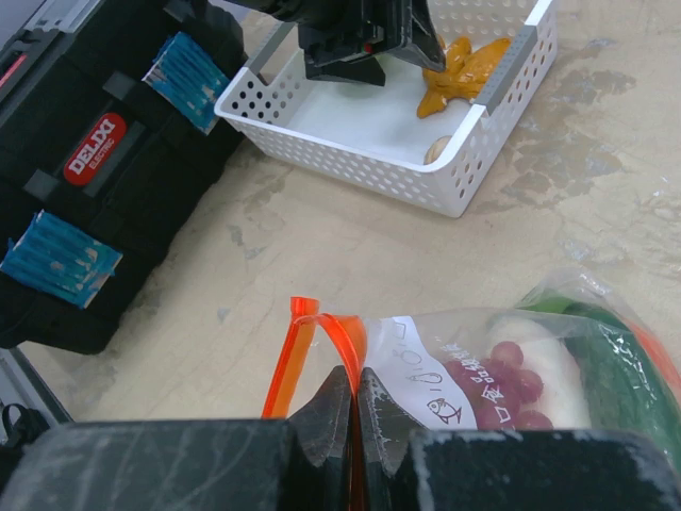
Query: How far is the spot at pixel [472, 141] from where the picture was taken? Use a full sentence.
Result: The distance between the lens and the spot at pixel [472, 141] is 33.4 cm.
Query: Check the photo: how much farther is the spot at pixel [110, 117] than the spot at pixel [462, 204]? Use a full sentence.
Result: Along the depth axis, the spot at pixel [110, 117] lies beyond the spot at pixel [462, 204] by 8.2 cm.
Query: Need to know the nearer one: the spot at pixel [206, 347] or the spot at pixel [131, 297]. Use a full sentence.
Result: Of the spot at pixel [131, 297] and the spot at pixel [206, 347], the one nearer the lens is the spot at pixel [206, 347].
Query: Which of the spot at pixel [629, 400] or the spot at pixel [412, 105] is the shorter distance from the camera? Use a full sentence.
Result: Between the spot at pixel [412, 105] and the spot at pixel [629, 400], the nearer to the camera turns out to be the spot at pixel [629, 400].
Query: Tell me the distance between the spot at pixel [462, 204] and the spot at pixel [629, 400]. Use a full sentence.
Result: Going straight from the spot at pixel [462, 204] to the spot at pixel [629, 400] covers 19.3 cm.
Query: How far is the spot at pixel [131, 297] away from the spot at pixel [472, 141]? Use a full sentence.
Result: The segment joining the spot at pixel [131, 297] and the spot at pixel [472, 141] has a length of 41.8 cm.
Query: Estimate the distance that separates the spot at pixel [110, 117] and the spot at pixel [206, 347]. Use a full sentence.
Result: Going straight from the spot at pixel [110, 117] to the spot at pixel [206, 347] covers 24.3 cm.
